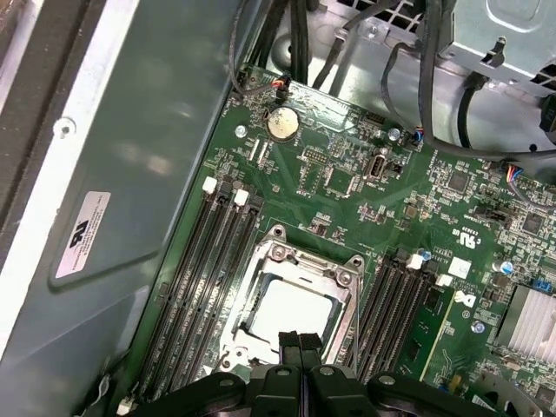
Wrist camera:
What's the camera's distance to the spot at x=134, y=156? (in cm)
approximately 13.2 cm
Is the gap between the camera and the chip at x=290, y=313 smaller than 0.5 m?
yes
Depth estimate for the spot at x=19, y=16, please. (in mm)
approximately 74 mm
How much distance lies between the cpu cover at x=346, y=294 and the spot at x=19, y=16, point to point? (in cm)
approximately 20.1 cm
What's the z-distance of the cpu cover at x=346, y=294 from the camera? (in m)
approximately 0.220 m
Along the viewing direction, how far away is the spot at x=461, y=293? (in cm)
approximately 22.9 cm
